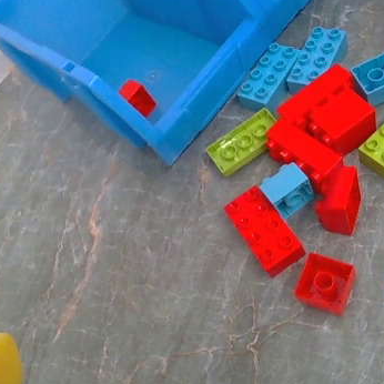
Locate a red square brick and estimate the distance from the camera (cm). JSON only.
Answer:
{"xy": [324, 283], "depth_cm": 28.6}

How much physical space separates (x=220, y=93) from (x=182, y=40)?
0.424ft

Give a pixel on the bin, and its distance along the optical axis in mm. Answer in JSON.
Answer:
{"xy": [118, 31], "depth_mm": 526}

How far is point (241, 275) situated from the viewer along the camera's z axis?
1.080 ft

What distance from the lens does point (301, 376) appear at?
11.02 inches

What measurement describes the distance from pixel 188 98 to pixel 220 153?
55 mm

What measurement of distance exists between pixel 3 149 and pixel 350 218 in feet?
1.29

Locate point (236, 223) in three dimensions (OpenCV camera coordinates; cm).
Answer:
(3.4, 2.4, 32.9)

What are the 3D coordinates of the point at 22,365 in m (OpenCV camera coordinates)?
(-0.138, 0.143, 0.368)

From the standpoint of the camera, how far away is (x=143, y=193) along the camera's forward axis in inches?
15.84

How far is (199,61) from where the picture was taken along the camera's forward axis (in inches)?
17.72

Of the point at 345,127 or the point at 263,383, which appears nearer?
the point at 263,383

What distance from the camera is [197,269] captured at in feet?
1.14

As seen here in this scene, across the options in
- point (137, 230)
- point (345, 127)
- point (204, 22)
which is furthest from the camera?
point (204, 22)

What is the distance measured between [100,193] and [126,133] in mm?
64

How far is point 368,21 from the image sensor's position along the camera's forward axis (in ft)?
1.29

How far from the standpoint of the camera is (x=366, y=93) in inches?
13.07

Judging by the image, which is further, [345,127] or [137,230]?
[137,230]

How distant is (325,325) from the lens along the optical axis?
0.29 metres
